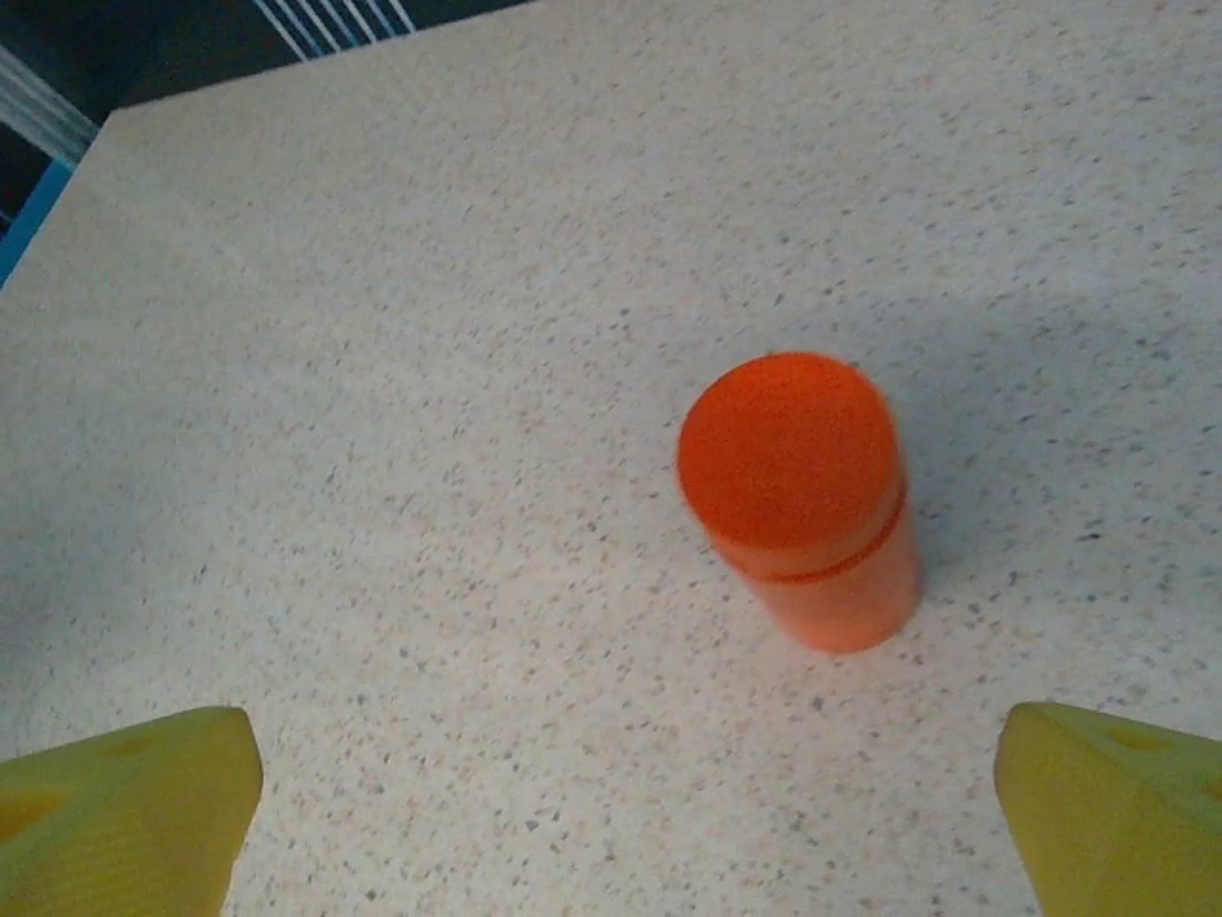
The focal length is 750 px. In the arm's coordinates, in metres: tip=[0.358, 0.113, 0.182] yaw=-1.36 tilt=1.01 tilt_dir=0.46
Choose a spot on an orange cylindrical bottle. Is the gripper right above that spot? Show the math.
Orange cylindrical bottle: at (791, 463)
Going straight down, the gripper lands at: (827, 821)
Error right in the image ≈ 0.017 m (as if seen from straight overhead; perspective puts the point's pixel left of the landing spot)
Error up in the image ≈ 0.066 m
Image right, in the arm's axes = (cos(yaw), sin(yaw)) = (cos(-1.36), sin(-1.36)) = (0.209, -0.978)
Image up, in the arm's axes = (-sin(yaw), cos(yaw)) = (0.978, 0.209)
Move = error right × image right + error up × image up = 0.017 × (0.209, -0.978) + 0.066 × (0.978, 0.209) = (0.068, -0.003) m
New position = tip + move = (0.358, 0.113) + (0.068, -0.003) = (0.426, 0.110) m
Length of the move = √(0.068² + (-0.003)²) = 0.068 m
Lined up (within 0.02 m)? 0.068 ≥ 0.02, so no
